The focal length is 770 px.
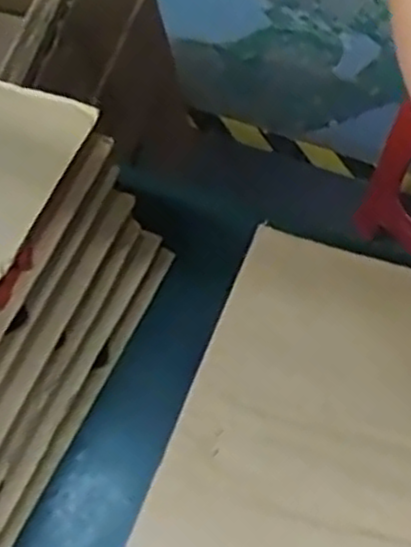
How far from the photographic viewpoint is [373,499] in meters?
0.444

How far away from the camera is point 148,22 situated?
1063 millimetres

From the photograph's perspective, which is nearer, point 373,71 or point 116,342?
point 116,342

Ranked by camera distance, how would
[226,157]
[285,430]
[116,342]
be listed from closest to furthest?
1. [285,430]
2. [116,342]
3. [226,157]

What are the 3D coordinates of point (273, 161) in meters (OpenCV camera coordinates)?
(0.131, -0.210, 1.453)

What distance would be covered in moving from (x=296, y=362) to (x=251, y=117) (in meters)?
1.069

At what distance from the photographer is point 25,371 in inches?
19.78

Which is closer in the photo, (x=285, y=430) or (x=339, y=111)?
(x=285, y=430)

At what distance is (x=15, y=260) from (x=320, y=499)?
0.230 metres

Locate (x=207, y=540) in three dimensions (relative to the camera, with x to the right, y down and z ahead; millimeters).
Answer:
(2, 156, 443)

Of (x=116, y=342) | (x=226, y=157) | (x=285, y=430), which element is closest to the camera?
(x=285, y=430)

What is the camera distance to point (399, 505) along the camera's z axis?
0.439 meters

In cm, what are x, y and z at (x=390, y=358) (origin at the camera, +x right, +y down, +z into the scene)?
(11.8, 5.4, 47.8)

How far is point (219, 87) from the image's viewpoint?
4.945 feet

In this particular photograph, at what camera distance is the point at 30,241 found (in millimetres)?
478

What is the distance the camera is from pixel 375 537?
1.418ft

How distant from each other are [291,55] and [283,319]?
1166mm

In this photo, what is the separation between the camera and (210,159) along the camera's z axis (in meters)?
1.425

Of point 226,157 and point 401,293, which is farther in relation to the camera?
point 226,157

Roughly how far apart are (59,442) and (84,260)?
12.6 centimetres

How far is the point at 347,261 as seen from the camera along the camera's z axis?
20.08 inches

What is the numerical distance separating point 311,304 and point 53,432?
19.5 centimetres

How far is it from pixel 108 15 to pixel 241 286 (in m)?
0.534
